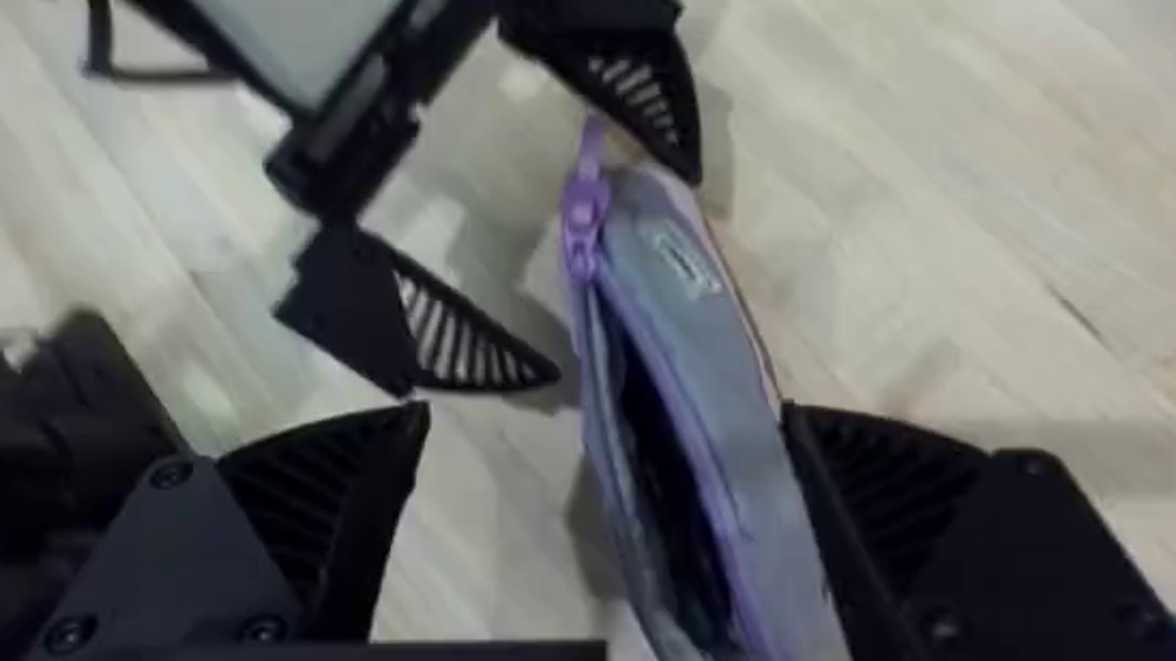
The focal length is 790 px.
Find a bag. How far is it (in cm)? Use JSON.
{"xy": [747, 574], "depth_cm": 25.6}
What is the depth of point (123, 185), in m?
0.48
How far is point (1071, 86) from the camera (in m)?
0.34
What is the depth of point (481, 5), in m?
0.25
